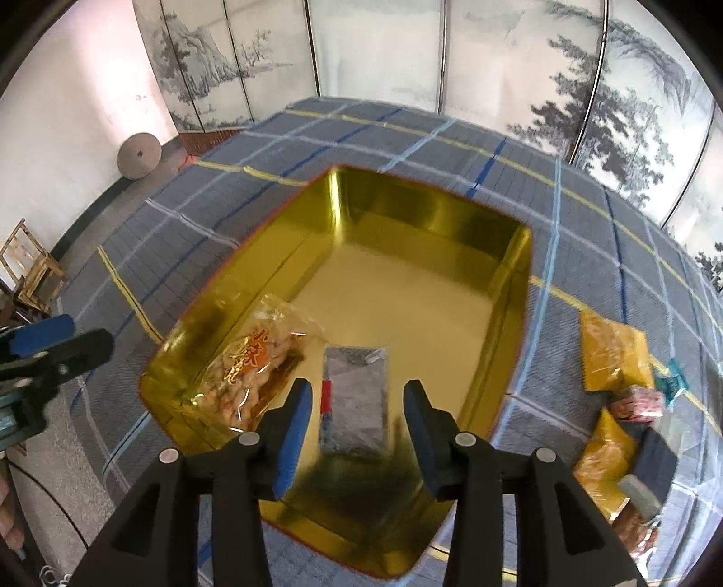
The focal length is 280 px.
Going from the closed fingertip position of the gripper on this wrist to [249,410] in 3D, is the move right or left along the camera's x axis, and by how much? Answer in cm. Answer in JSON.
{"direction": "left", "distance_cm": 6.4}

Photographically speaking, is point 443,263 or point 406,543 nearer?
point 406,543

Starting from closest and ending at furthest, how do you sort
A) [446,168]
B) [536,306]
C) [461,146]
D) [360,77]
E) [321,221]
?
[536,306] < [321,221] < [446,168] < [461,146] < [360,77]

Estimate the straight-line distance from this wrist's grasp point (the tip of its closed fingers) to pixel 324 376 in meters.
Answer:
0.024

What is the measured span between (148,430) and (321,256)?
0.655 feet

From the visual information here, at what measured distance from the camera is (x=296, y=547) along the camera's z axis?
116 millimetres

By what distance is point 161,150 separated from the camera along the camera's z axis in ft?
6.178

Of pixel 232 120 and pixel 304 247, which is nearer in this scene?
pixel 304 247

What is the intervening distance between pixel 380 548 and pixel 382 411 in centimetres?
8.6

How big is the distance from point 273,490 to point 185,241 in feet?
0.926

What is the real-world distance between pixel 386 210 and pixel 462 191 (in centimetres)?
10.6

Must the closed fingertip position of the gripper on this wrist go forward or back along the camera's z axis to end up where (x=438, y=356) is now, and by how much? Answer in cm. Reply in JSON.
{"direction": "forward", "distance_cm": 4.7}

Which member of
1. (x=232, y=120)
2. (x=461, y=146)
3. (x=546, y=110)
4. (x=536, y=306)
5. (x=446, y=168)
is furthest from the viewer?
(x=232, y=120)

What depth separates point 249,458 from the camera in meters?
0.066

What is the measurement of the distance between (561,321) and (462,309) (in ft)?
0.298

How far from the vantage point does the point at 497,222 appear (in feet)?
0.606

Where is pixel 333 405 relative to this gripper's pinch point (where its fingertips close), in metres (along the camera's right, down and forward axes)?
(-0.013, 0.011, 0.007)

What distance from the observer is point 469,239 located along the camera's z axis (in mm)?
214

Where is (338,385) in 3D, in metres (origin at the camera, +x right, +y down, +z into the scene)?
(-0.009, 0.038, 0.141)

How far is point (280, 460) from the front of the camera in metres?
0.069

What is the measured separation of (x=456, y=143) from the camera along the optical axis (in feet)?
1.115

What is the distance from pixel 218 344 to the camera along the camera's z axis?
0.181m

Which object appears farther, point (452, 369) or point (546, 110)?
point (546, 110)

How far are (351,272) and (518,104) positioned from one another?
2.899ft

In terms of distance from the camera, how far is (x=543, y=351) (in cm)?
17.1

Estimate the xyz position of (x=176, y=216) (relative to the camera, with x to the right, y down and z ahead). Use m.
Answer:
(-0.229, -0.123, 0.284)

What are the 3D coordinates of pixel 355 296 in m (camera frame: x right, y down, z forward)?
(-0.001, -0.012, 0.203)
